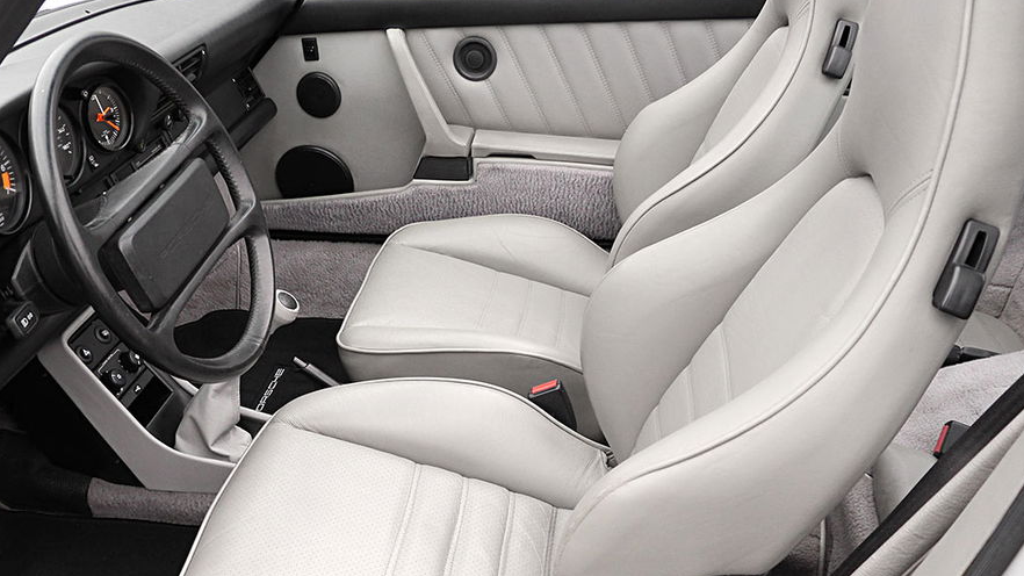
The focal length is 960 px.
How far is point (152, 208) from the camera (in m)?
1.036
